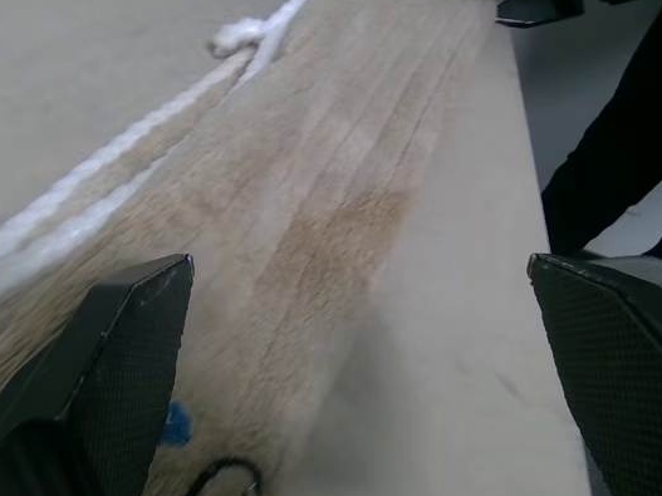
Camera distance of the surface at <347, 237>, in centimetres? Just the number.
15.2
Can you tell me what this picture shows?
A blurry close-up shows a fuzzy tan cloth and a white rope on a pale surface, with dark gripper fingers at both sides and a dark shape at the upper right.
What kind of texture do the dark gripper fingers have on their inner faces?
A fine grid-like texture
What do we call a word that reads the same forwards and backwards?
It's called a palindrome.
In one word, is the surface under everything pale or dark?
Pale
